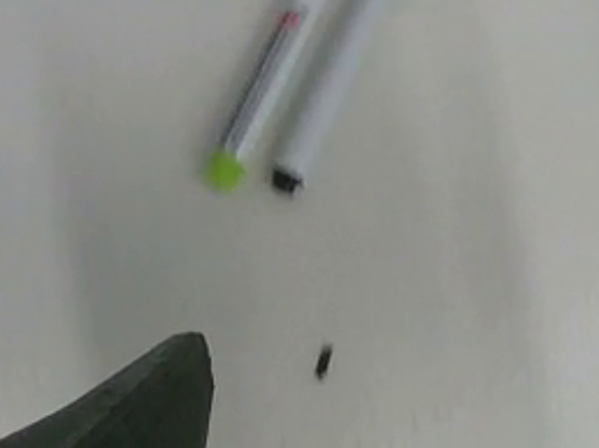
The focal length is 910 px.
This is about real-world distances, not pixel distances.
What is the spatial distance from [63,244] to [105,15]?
0.065m

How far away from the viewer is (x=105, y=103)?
25.6cm

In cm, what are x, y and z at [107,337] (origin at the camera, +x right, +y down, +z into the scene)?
(-5.0, 3.0, 24.7)

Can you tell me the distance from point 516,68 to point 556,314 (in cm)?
7.9

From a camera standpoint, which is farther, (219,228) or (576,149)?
(576,149)

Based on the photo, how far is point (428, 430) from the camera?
261 mm

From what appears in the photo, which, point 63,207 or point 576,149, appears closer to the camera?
point 63,207

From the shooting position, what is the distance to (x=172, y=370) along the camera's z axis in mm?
129

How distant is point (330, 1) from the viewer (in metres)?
0.272

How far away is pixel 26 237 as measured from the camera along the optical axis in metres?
0.247

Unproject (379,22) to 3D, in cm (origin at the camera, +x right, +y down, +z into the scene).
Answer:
(2.5, -6.1, 27.5)

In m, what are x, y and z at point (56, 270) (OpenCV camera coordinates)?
(-0.063, 0.012, 0.247)

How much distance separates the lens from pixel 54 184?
0.250 m

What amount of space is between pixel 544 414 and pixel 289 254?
0.301 ft

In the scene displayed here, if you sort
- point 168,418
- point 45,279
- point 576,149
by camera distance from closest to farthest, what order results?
point 168,418, point 45,279, point 576,149

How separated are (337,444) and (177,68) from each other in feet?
0.377

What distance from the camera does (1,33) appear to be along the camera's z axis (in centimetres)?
25.4

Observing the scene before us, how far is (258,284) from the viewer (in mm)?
257

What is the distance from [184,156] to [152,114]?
1.4 centimetres

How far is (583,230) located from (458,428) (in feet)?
0.244

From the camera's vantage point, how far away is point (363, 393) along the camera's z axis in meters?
0.259

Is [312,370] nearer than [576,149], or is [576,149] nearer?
[312,370]

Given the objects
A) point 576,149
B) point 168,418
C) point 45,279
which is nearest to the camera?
point 168,418
